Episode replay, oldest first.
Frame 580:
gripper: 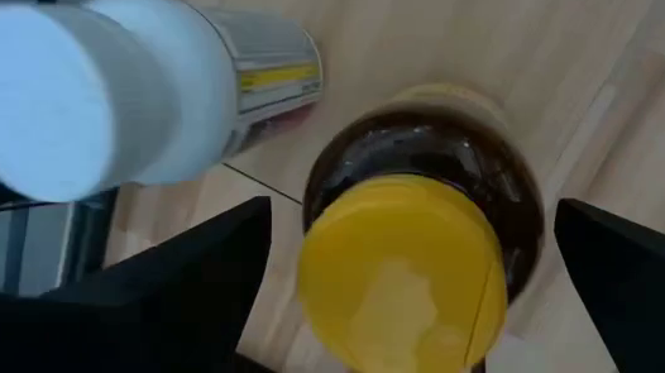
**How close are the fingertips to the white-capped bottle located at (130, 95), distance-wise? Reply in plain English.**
The distance from the fingertips to the white-capped bottle located at (130, 95) is 0.084 m.

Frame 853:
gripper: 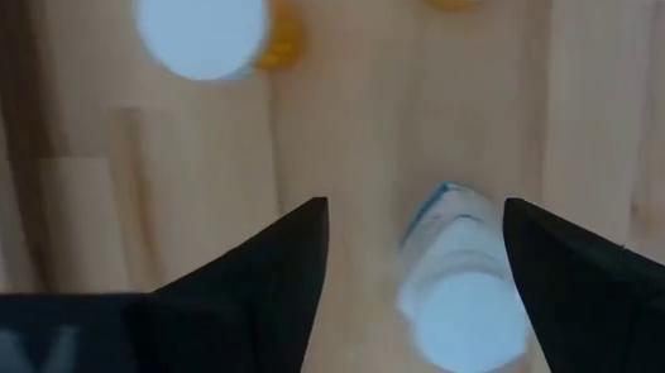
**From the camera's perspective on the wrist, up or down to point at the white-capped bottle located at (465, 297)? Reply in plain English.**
Judging by the wrist camera, the tool tip reaches alignment with the white-capped bottle located at (465, 297) by moving down.

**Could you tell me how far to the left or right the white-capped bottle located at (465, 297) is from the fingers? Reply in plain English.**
The sideways correction needed to align the end effector with the white-capped bottle located at (465, 297) is 0.018 m right.

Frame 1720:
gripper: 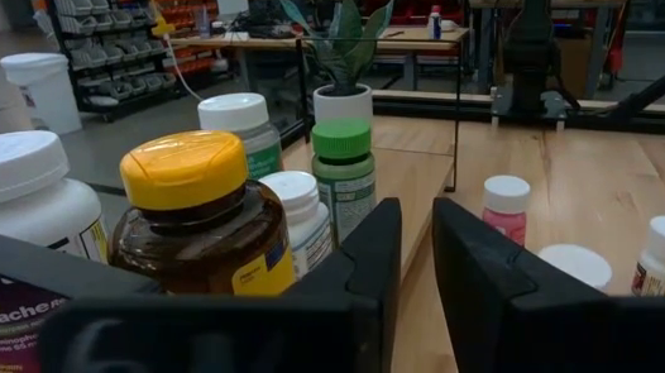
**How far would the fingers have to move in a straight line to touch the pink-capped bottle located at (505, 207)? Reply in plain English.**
Straight-line range from the fingertips to the pink-capped bottle located at (505, 207): 0.253 m.

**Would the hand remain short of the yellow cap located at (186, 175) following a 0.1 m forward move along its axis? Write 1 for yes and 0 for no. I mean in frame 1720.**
0

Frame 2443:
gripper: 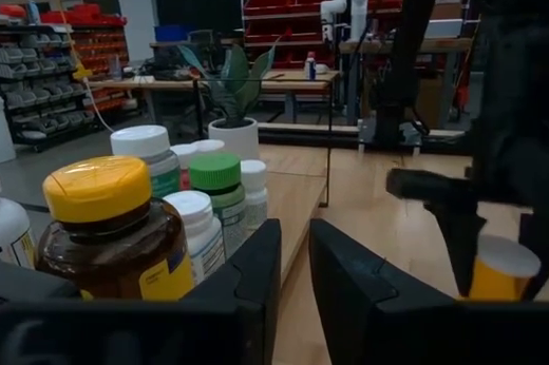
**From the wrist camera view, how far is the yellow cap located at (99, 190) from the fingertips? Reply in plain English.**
The straight-line distance between the gripper tips and the yellow cap located at (99, 190) is 0.094 m.

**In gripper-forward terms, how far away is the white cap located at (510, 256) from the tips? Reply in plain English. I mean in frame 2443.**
The forward distance from the fingertips along the gripper's axis to the white cap located at (510, 256) is 0.132 m.

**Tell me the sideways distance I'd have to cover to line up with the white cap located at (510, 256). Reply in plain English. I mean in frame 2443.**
Relative to the jaws, the side-to-side position of the white cap located at (510, 256) is 0.178 m right.

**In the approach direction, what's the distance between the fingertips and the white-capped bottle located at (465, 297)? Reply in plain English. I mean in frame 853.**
Measured along the approach axis, the fingertips are short of the white-capped bottle located at (465, 297) by 0.022 m.

